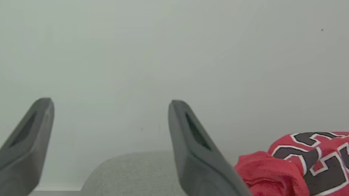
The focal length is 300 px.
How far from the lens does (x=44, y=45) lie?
0.59 metres

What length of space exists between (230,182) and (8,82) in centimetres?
64.4

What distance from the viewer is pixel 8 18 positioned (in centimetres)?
54.8

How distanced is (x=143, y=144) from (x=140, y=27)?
0.30 metres

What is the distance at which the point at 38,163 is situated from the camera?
0.274 feet

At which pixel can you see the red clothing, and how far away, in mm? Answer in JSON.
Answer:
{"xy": [336, 191], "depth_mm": 267}

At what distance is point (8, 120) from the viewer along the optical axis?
24.79 inches

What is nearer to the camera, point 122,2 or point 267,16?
point 122,2

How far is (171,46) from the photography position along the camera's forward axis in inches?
26.49

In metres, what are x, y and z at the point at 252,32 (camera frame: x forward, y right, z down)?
(0.714, 0.175, -0.150)

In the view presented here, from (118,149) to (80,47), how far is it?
0.28 metres

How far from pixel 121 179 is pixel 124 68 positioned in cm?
30.7

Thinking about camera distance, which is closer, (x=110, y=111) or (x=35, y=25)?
(x=35, y=25)

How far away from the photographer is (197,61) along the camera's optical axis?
706mm

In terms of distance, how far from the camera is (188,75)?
71.5 centimetres

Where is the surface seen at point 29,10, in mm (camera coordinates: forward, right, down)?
(554, -296, -181)

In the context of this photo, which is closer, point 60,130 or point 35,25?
point 35,25

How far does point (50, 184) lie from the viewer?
0.73 meters
